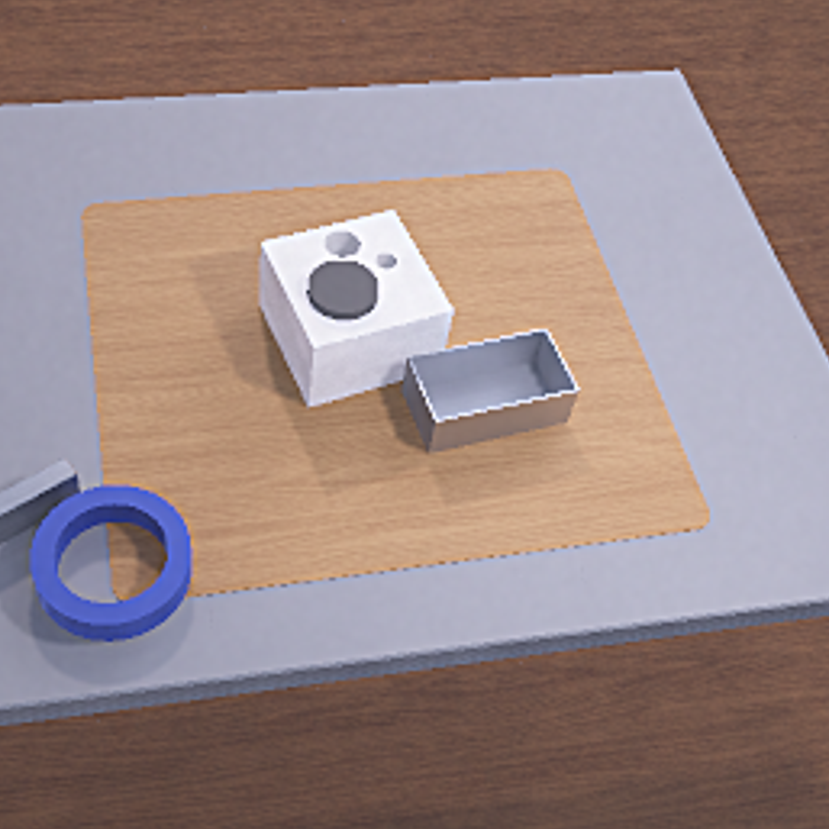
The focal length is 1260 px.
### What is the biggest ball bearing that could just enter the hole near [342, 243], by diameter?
29 millimetres

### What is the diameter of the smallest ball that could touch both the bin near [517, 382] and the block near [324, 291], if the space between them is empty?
8 millimetres

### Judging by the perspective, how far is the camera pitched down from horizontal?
53 degrees

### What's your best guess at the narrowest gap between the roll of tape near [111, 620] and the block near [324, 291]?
143 millimetres

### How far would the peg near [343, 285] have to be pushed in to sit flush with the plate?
9 millimetres

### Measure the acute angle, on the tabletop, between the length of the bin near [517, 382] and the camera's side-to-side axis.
20 degrees

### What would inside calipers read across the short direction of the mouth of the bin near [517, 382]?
59 millimetres

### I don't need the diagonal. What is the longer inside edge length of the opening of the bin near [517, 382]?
113 millimetres

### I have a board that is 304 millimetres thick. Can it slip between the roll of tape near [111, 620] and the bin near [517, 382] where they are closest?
no

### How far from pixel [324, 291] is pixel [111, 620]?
282 millimetres

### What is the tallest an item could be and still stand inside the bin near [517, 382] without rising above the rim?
40 millimetres

